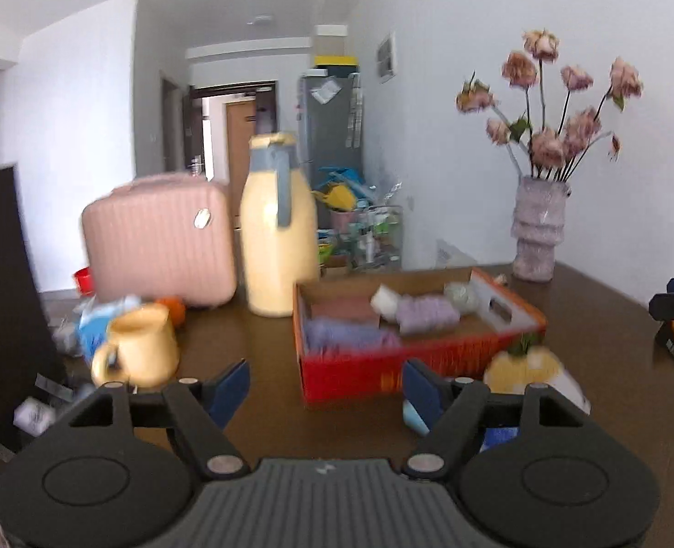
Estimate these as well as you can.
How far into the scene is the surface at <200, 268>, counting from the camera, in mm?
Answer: 598mm.
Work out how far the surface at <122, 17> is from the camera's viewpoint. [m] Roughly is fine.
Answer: 1.85m.
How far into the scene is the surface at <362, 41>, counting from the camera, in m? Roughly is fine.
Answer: 2.64m.
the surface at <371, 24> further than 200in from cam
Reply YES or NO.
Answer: NO.
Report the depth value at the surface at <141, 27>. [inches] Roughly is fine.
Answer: 81in.
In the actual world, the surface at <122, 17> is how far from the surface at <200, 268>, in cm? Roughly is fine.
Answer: 293cm.
